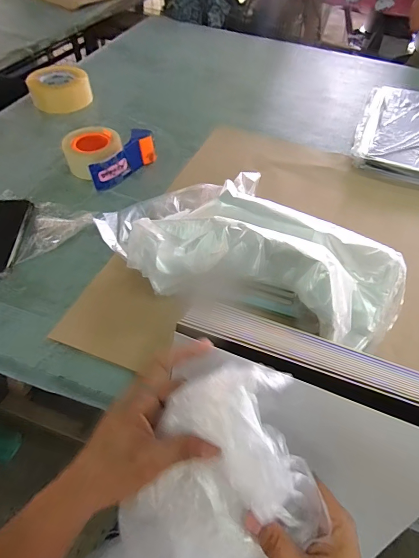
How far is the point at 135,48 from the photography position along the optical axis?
1175 mm

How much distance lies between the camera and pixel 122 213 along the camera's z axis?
656mm

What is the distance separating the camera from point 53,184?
2.309 feet

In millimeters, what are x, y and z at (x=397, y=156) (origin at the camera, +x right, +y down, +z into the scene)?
(403, -261, 743)

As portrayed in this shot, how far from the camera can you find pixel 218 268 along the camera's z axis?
47.4cm

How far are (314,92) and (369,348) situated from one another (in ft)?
2.736

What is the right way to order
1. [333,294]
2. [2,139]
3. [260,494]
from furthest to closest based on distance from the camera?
[2,139] → [333,294] → [260,494]

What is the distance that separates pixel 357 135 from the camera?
2.710ft

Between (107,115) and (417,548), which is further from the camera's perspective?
(417,548)

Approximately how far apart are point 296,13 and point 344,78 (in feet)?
3.480

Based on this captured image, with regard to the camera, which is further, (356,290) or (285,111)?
(285,111)

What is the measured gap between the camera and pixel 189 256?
0.492m

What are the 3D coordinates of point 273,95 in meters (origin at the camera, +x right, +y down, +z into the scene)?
(0.186, -0.519, 1.021)

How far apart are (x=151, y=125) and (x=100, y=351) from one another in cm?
58.5

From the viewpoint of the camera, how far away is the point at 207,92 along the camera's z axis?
1023 millimetres

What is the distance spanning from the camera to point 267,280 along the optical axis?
470mm

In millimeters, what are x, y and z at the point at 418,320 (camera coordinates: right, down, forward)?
(323, 64, 530)

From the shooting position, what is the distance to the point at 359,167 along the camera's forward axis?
0.752 meters

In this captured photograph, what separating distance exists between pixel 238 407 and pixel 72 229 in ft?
1.614

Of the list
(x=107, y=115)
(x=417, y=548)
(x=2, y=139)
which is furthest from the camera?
(x=417, y=548)

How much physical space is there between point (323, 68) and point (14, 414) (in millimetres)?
1445

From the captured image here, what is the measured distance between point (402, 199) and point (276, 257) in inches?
15.82
